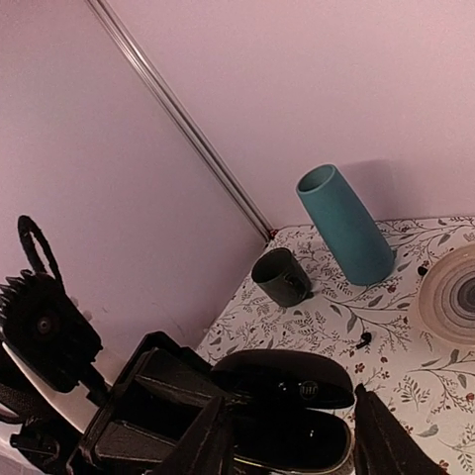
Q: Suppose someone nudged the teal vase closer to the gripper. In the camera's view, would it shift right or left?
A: left
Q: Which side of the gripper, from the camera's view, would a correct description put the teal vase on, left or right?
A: right
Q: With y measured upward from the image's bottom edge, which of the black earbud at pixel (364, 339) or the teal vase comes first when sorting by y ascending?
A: the black earbud
